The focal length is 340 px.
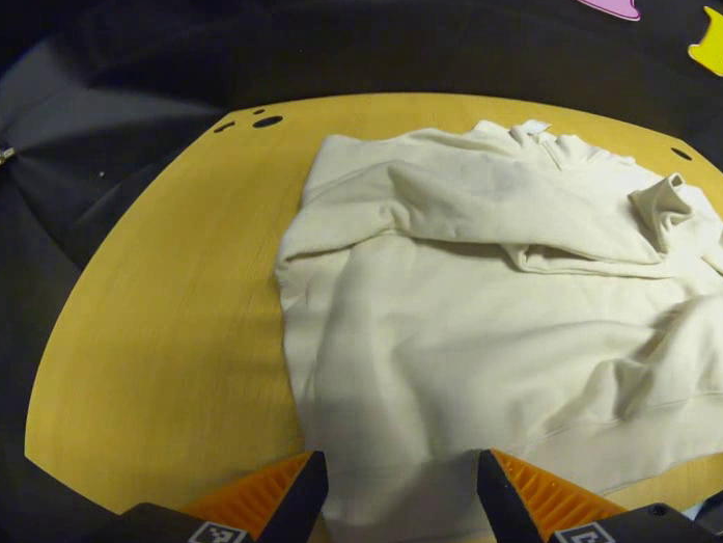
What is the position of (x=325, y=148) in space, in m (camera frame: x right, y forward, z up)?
(-0.043, 0.352, 0.157)

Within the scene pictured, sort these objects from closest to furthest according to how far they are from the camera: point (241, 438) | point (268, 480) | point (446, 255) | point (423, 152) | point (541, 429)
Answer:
1. point (268, 480)
2. point (541, 429)
3. point (241, 438)
4. point (446, 255)
5. point (423, 152)

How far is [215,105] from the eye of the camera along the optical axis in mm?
605

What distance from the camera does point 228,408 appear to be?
183 millimetres

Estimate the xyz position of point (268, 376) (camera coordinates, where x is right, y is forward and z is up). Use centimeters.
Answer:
(-6.1, 19.6, -7.3)

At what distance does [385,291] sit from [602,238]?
0.574 feet

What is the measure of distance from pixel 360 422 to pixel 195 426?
113 millimetres

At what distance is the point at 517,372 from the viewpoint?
0.163 meters

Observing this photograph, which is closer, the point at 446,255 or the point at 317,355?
the point at 317,355

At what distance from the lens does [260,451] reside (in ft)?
0.528

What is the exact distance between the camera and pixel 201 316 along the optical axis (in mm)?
241

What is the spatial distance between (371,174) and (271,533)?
0.268 m

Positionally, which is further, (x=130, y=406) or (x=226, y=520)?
(x=130, y=406)

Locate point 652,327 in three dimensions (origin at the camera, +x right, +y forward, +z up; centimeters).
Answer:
(20.5, 16.6, -3.7)

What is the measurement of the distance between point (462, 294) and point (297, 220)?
143mm

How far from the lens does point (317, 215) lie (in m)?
0.262

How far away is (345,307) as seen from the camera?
215 mm

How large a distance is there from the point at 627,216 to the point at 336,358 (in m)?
0.303

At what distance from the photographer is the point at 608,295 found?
0.637 feet

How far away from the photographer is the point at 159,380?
20.4 cm

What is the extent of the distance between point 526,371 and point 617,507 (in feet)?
0.361

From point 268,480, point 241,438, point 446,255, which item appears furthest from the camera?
point 446,255
